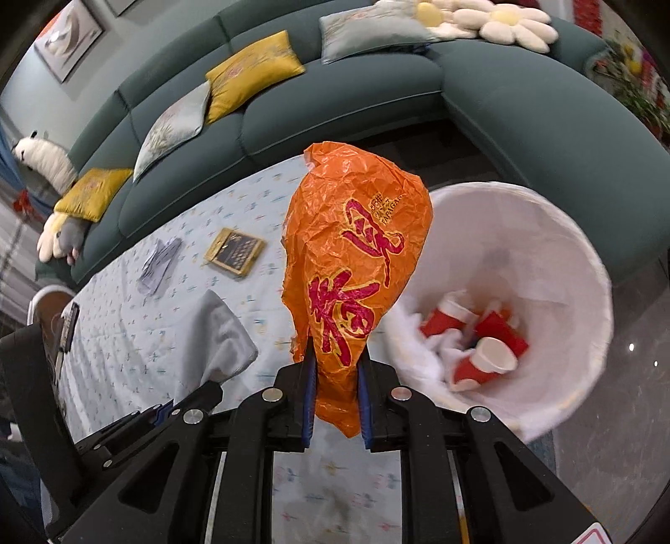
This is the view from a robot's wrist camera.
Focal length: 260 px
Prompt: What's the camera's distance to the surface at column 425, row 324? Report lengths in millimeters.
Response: Around 352 millimeters.

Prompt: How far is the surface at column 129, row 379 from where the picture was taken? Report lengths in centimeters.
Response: Around 31.6 centimeters.

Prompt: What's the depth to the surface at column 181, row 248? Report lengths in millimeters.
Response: Around 406 millimeters.

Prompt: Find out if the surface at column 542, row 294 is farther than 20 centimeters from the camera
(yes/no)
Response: Yes.

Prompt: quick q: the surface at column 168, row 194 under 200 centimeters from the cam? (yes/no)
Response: Yes.

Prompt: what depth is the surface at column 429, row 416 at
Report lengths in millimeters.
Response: Around 65 millimeters.

